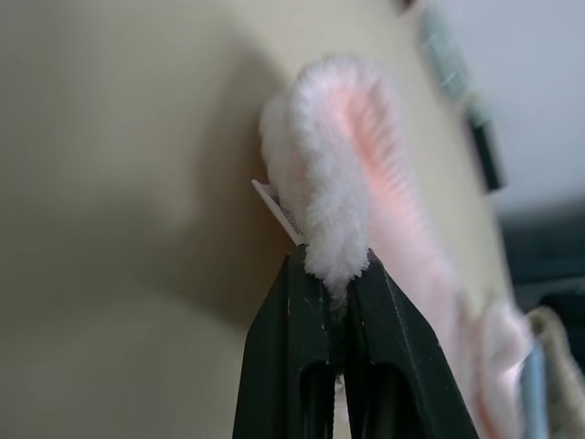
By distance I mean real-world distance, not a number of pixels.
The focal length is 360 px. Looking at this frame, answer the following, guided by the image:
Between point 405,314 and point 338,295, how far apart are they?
0.013m

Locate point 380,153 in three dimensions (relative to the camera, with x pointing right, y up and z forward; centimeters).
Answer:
(3.9, 3.0, 16.1)

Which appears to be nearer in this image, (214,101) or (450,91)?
(214,101)

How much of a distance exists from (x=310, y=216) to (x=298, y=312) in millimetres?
23

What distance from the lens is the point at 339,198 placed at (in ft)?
0.262

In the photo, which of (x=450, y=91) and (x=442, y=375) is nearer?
(x=442, y=375)

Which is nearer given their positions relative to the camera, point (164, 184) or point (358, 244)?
point (358, 244)

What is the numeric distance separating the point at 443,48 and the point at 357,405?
1.904ft

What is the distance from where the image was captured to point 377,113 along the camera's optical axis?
15.3cm

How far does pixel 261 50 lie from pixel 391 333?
0.383ft

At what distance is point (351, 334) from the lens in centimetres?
6.6

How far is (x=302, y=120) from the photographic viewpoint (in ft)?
0.333

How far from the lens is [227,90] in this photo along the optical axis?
0.118 meters

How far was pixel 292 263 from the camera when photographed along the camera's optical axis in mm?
73

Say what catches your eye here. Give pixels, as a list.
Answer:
- towel (339, 165)

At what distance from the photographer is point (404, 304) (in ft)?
0.226

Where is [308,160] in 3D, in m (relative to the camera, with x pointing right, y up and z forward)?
(0.004, 0.015, 0.091)

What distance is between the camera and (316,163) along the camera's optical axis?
89 millimetres
